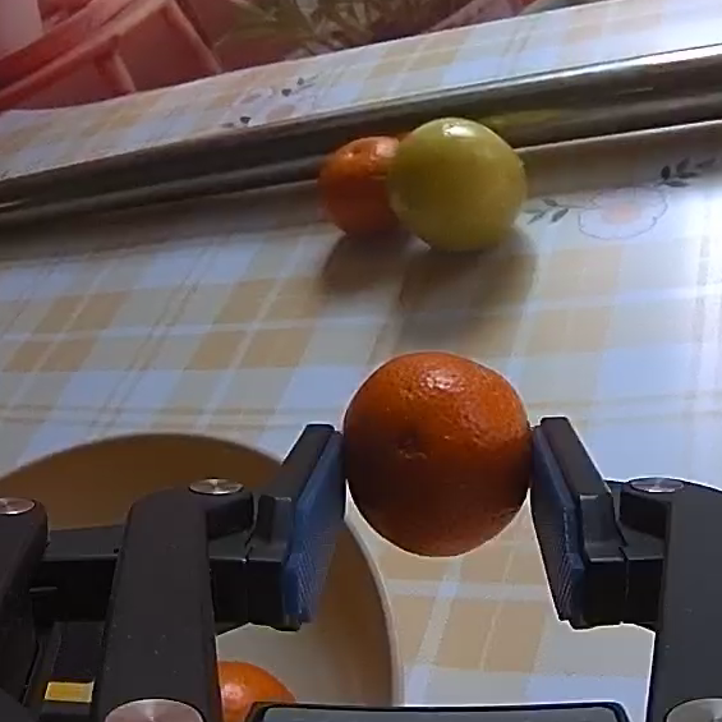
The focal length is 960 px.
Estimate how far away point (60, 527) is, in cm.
27.4
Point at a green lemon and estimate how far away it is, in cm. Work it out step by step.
Position in the image: (455, 176)
Edges: (392, 160), (519, 211)
Apparent size = sqrt((519 - 392)**2 + (211 - 160)**2) = 137 px
Actual size ~ 4.7 cm
Depth = focal length * actual size / apparent size = 960 * 4.7 / 137 = 32.9 cm
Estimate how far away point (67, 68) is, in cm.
98.9
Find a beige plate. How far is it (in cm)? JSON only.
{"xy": [341, 656], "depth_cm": 21.2}
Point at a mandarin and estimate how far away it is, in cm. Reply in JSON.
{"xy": [433, 431], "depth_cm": 13.3}
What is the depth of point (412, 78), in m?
0.48
